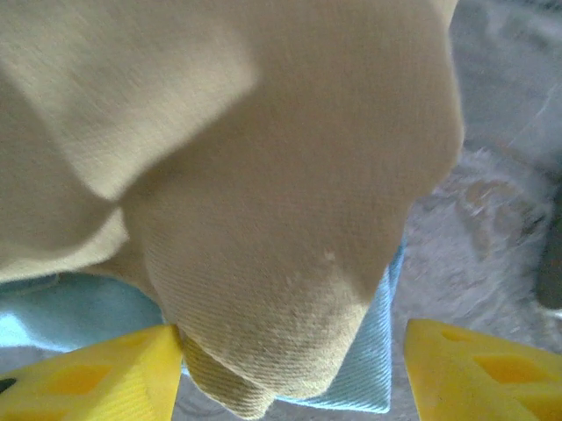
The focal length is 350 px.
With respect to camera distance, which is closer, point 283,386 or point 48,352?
point 283,386

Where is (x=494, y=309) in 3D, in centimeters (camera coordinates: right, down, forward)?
(12.4, 5.8, 20.2)

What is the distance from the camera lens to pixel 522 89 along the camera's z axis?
0.709 feet

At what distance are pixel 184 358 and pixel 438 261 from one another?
0.163 metres

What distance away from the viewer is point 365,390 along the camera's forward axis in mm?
112

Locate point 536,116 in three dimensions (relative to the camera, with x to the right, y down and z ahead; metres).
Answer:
(0.158, -0.060, 0.214)

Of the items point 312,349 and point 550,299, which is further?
point 550,299

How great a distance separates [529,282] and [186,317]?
20.9cm

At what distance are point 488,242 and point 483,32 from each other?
0.445ft

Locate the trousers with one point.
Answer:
[263,158]

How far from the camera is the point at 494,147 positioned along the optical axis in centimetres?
21.2

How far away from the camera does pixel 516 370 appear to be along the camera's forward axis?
0.068 meters

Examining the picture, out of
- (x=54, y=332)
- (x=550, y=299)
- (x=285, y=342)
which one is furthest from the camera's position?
(x=550, y=299)

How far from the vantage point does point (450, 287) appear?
0.665 ft

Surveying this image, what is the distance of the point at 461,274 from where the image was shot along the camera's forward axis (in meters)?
0.204

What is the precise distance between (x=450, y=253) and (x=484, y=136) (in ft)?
0.251

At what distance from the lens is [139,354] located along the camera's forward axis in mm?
73

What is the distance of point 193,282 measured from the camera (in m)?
0.083
